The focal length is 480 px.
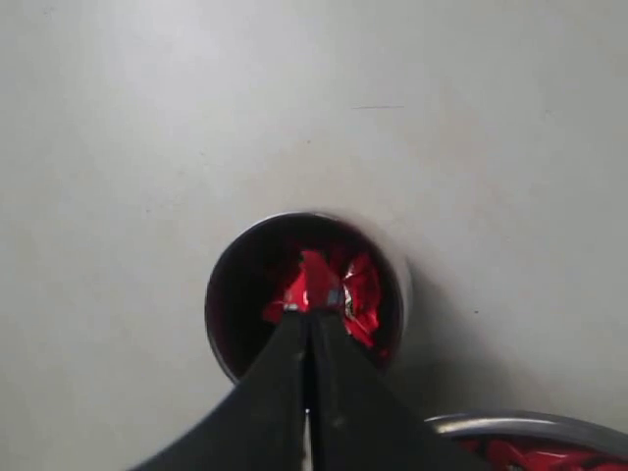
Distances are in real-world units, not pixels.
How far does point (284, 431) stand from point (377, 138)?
182 millimetres

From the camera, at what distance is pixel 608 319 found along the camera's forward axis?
0.210 metres

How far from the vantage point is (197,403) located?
242 millimetres

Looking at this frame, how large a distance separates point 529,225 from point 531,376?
66mm

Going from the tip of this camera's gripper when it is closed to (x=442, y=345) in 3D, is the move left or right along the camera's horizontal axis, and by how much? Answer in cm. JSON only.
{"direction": "right", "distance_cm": 6.0}

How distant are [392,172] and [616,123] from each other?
0.324 feet

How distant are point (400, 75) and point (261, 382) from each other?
185mm

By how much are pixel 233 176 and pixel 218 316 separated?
0.317 feet

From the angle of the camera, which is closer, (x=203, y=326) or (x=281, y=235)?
(x=281, y=235)

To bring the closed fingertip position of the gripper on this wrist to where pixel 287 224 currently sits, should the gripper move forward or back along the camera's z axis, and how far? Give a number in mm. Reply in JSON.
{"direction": "forward", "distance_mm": 50}

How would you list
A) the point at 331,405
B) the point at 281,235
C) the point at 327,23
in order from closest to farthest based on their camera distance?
the point at 331,405, the point at 281,235, the point at 327,23

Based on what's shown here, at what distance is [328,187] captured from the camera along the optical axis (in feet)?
0.774

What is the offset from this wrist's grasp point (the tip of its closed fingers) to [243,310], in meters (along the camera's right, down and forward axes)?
(-0.025, 0.004, 0.062)

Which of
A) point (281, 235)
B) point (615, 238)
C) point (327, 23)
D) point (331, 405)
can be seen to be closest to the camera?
point (331, 405)

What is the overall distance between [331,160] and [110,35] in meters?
0.140

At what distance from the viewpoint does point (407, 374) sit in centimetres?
22.4

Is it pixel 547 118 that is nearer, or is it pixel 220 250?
pixel 547 118

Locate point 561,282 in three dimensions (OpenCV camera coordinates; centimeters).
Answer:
(10.9, 3.0, 21.4)

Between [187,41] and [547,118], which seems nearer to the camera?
[547,118]

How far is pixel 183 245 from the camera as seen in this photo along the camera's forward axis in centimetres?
24.8

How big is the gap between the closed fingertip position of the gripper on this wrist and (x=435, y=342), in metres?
0.120

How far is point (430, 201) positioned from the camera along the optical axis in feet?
0.744

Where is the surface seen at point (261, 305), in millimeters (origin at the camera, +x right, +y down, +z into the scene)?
(-20, 36, 193)

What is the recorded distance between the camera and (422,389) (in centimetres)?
22.3

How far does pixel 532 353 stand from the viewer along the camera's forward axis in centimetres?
21.5

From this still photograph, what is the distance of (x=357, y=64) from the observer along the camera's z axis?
0.777 ft

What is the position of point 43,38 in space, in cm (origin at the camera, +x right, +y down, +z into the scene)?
(-14.9, -9.8, 27.1)
